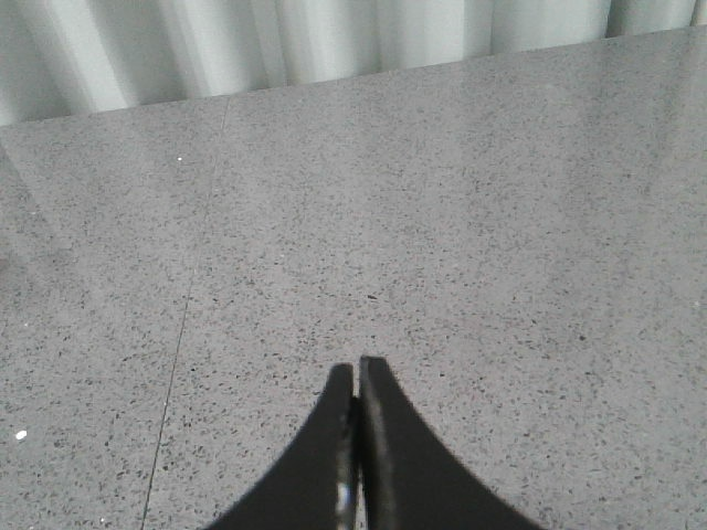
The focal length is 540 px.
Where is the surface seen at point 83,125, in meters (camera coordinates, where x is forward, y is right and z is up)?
(0.620, -0.312, 0.146)

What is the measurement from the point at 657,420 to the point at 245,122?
1.545 ft

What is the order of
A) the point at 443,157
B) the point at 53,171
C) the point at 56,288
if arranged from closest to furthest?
1. the point at 56,288
2. the point at 443,157
3. the point at 53,171

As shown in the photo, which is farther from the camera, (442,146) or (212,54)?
(212,54)

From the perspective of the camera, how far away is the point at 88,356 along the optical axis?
342mm

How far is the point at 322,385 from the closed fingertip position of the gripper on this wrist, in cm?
19.4

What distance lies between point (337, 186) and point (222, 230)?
10.4 centimetres

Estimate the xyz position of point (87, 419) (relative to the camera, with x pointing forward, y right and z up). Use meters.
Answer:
(0.305, -0.151, -0.093)

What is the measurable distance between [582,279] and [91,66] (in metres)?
0.545

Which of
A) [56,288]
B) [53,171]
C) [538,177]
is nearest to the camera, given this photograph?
[56,288]

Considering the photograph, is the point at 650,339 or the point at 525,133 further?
the point at 525,133

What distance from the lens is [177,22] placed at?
0.590m

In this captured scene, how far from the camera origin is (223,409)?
0.300 m

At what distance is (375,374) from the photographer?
0.106m

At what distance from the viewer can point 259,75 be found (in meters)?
0.641

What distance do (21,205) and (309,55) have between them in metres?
0.342

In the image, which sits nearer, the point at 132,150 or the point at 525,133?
the point at 525,133

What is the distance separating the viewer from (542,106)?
53.9cm

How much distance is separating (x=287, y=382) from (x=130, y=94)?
0.468 metres

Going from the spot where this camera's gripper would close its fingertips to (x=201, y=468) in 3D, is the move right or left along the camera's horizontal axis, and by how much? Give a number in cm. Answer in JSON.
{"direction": "left", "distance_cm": 7.9}

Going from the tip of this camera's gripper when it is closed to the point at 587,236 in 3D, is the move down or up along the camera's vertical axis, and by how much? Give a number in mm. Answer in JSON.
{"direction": "up", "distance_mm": 43}

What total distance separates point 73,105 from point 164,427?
0.483 m

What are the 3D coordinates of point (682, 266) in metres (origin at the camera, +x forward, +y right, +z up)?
(0.347, 0.206, -0.008)

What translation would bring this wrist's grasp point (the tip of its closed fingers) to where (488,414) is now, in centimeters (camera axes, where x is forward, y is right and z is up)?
(16.3, 6.7, -5.1)

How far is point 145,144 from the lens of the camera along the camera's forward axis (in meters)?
0.569

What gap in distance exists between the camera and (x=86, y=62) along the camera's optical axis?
0.591 meters

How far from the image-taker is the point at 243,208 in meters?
0.455
